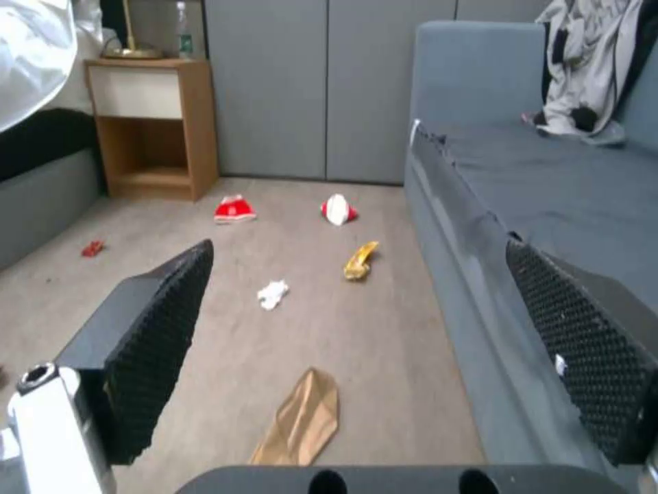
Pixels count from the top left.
Depth-wise, the surface at column 500, row 119 or the surface at column 443, row 251: which comes first? Answer: The closer one is the surface at column 443, row 251.
Depth-wise, the surface at column 409, row 203 or the surface at column 375, row 295: which comes first? Answer: The closer one is the surface at column 375, row 295.
Depth-wise, the surface at column 303, row 333 or the surface at column 406, row 451: which comes first? Answer: The closer one is the surface at column 406, row 451.
depth from camera for the surface at column 378, row 438
Measure in cm. Answer: The camera is 60.2 cm from the surface at column 378, row 438.
need distance the surface at column 303, row 333 to the surface at column 406, row 451
Measure in cm. Answer: Looks like 33.1 cm.
